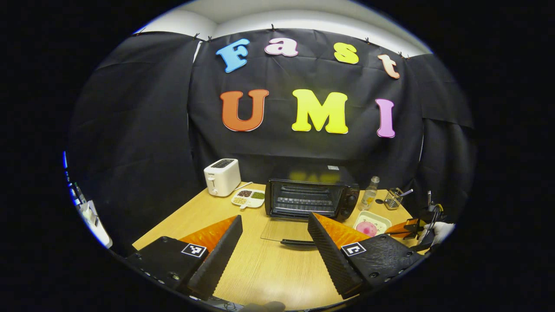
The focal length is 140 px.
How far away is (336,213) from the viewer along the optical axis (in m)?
0.446

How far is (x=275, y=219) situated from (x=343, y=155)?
555mm

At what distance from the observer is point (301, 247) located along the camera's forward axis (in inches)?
13.53

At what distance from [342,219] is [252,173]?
604 mm

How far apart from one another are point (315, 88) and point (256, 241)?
0.896 meters

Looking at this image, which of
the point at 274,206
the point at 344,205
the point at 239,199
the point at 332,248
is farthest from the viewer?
the point at 239,199

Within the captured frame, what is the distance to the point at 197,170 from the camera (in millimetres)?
859

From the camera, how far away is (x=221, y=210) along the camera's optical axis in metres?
0.525

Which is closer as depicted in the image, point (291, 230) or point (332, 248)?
point (332, 248)

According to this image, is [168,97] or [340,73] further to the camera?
[340,73]

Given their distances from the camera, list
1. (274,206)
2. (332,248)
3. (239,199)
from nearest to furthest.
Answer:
(332,248), (274,206), (239,199)

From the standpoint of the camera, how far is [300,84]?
0.705 metres

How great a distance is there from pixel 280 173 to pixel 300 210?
181mm

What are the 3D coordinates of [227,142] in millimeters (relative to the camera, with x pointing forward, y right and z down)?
(819, -304, -118)

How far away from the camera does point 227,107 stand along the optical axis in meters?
0.762

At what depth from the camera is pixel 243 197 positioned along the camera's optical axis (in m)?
0.620

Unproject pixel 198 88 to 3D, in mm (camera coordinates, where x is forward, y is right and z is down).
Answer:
(681, -503, -517)

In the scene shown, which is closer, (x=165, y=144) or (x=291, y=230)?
(x=291, y=230)

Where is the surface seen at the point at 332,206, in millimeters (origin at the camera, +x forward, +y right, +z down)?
(499, 227, 219)

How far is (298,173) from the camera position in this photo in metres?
0.515

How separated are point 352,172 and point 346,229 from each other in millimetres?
779

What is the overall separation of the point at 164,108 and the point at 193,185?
0.620 meters

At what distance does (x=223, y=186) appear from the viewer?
60.6cm
